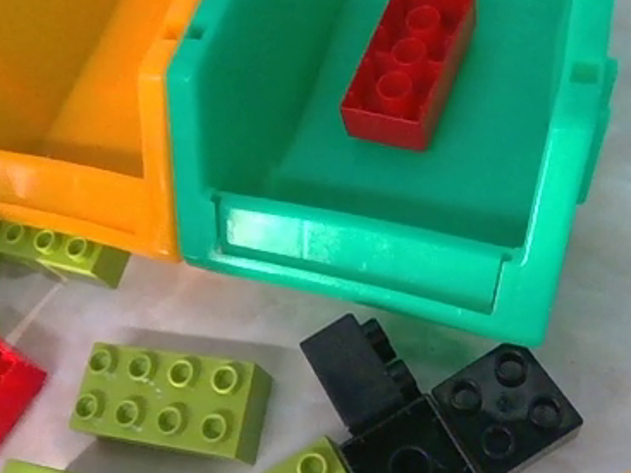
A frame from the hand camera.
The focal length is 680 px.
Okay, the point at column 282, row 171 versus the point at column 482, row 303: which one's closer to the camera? point at column 482, row 303
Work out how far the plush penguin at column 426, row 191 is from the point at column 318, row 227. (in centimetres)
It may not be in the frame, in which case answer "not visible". not visible
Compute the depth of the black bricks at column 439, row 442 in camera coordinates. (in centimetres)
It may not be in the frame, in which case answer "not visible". 19.5
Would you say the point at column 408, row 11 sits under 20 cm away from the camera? No
